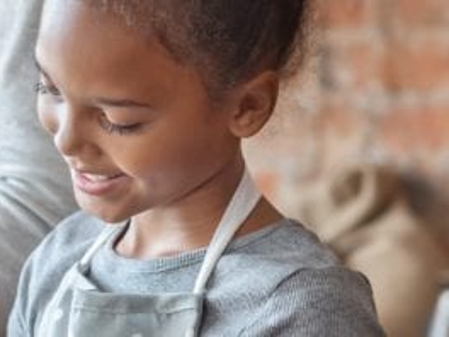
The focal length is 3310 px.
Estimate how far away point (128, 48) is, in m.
2.846
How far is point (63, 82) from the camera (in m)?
2.879
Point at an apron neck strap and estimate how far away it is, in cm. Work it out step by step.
Position in the image: (228, 227)
Opposite edges: (194, 291), (252, 179)
Apparent size = sqrt((252 - 194)^2 + (291 - 179)^2) = 126 px
Physical size: about 11.0 cm
Distance from the camera = focal length * physical size / apparent size = 3310 * 11.0 / 126 = 289.0 cm
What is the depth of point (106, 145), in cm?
285.9
